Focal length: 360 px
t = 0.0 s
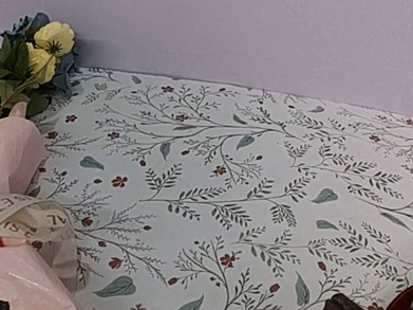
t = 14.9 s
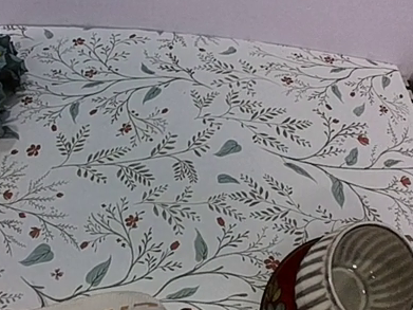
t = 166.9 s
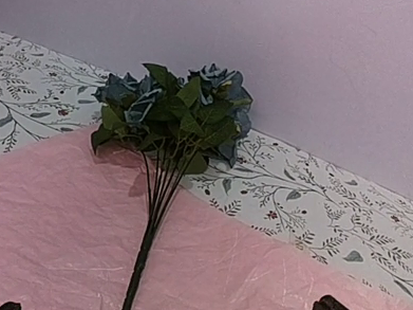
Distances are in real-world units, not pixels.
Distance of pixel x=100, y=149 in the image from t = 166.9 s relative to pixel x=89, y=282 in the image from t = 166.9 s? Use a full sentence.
The vector from pixel x=89, y=282 in the image from t = 166.9 s to pixel x=100, y=149 in the image from t = 166.9 s has a length of 7.7 inches.
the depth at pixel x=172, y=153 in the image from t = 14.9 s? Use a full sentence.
The depth at pixel x=172, y=153 in the image from t = 14.9 s is 15.1 inches.
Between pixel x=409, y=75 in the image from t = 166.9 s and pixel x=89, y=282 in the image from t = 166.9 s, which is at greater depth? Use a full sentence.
Between pixel x=409, y=75 in the image from t = 166.9 s and pixel x=89, y=282 in the image from t = 166.9 s, the more distant from the lens is pixel x=409, y=75 in the image from t = 166.9 s.
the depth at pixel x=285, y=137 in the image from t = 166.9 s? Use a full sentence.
The z-distance from the camera to pixel x=285, y=137 in the image from t = 166.9 s is 23.0 inches.
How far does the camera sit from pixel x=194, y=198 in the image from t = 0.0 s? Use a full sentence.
The estimated depth of pixel x=194, y=198 in the image from t = 0.0 s from the camera is 14.1 inches.
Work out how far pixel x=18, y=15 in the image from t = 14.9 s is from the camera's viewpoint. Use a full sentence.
The distance between the camera and pixel x=18, y=15 in the image from t = 14.9 s comes out to 18.8 inches.
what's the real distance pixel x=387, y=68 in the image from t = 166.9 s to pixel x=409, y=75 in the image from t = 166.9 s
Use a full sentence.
Between pixel x=387, y=68 in the image from t = 166.9 s and pixel x=409, y=75 in the image from t = 166.9 s, the distance is 1.5 inches.
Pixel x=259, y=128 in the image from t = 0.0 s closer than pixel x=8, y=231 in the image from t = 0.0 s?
No.
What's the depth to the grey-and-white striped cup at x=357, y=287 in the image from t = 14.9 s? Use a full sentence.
The grey-and-white striped cup at x=357, y=287 in the image from t = 14.9 s has a depth from the camera of 11.9 inches.
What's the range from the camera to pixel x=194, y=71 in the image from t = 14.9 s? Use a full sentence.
The picture puts pixel x=194, y=71 in the image from t = 14.9 s at a depth of 18.1 inches.
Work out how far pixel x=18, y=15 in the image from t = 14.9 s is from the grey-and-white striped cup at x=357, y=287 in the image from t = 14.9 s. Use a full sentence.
As the crow flies, pixel x=18, y=15 in the image from t = 14.9 s to the grey-and-white striped cup at x=357, y=287 in the image from t = 14.9 s is 22.8 inches.
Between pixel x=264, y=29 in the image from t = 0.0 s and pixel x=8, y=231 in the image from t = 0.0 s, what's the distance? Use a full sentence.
The real-world distance between pixel x=264, y=29 in the image from t = 0.0 s and pixel x=8, y=231 in the image from t = 0.0 s is approximately 15.7 inches.
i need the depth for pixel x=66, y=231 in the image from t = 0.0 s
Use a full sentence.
The picture puts pixel x=66, y=231 in the image from t = 0.0 s at a depth of 9.8 inches.
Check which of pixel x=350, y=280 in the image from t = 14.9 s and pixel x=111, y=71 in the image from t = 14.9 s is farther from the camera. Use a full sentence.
From the camera's viewpoint, the farther of pixel x=350, y=280 in the image from t = 14.9 s and pixel x=111, y=71 in the image from t = 14.9 s is pixel x=111, y=71 in the image from t = 14.9 s.
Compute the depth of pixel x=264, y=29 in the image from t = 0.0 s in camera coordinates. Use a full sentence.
Pixel x=264, y=29 in the image from t = 0.0 s has a depth from the camera of 18.4 inches.
